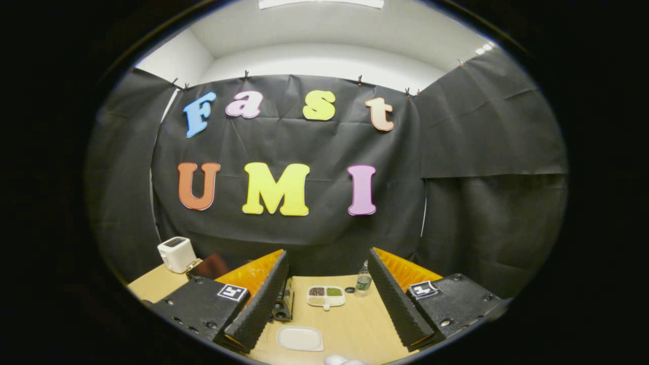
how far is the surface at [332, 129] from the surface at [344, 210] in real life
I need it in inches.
20.3 in

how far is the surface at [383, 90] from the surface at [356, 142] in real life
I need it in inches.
21.4 in

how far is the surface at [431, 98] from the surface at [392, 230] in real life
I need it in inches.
40.7 in

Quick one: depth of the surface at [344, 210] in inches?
33.2 in

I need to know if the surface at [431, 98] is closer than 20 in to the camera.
No

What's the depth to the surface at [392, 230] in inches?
34.8 in

